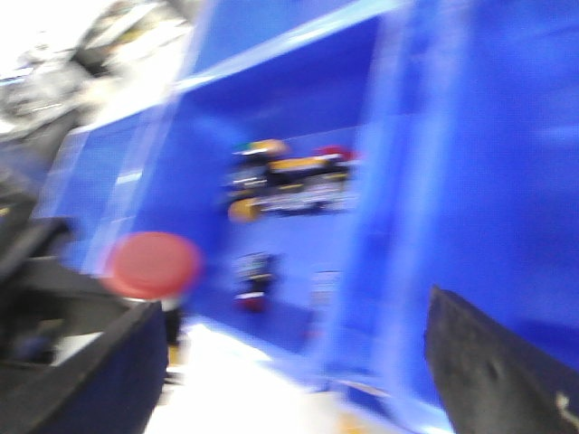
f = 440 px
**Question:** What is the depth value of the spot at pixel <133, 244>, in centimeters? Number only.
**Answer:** 19.0

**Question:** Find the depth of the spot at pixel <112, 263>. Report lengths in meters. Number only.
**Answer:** 0.181

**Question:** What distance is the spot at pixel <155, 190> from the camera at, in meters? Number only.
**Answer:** 0.650

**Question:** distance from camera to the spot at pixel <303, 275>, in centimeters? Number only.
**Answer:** 56.8

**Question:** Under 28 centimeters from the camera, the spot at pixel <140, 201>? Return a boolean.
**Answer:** false

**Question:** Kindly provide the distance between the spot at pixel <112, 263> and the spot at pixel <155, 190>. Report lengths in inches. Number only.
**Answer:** 19.1

